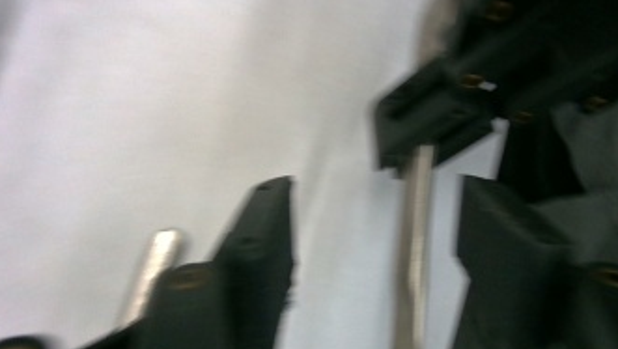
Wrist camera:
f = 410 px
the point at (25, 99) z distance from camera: 17.1 centimeters.
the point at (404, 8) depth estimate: 18.9 centimeters.
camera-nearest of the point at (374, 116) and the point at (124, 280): The point at (374, 116).
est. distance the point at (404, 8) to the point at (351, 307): 14.1 centimeters.
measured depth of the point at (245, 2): 18.2 centimeters.
